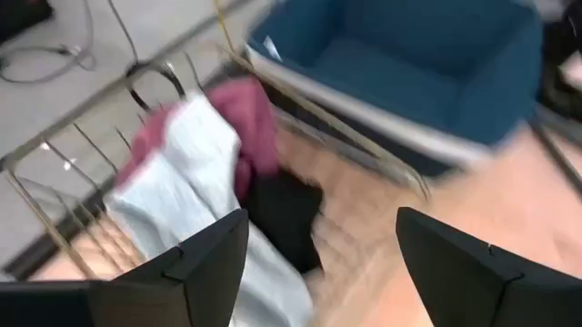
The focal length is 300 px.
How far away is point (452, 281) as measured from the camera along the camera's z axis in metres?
0.074

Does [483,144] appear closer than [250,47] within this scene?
Yes

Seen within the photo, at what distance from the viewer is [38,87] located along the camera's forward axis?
1.552 m

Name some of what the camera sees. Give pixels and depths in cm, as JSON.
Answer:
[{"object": "black cloth", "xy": [284, 213], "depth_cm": 24.9}, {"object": "maroon cloth", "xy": [250, 113], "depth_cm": 28.1}, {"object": "grey cloth", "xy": [195, 183], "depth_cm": 26.1}]

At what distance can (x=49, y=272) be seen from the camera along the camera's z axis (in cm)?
30.6

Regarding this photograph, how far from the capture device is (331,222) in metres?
0.347

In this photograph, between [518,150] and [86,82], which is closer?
[518,150]

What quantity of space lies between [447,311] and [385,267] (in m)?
0.264

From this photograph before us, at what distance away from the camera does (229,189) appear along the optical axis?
0.843 ft

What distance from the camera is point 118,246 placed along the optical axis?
0.317 meters

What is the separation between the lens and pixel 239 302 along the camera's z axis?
24.4 centimetres

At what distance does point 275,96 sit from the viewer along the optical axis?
345mm

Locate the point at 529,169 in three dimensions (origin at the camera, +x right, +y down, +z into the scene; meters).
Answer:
(0.324, 0.004, 0.399)

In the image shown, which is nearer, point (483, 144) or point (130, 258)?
point (483, 144)

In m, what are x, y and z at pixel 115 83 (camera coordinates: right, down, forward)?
(-0.960, -0.449, 1.572)

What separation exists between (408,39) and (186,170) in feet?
1.310

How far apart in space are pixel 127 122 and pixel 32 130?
0.444 m

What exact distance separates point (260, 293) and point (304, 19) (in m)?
0.343
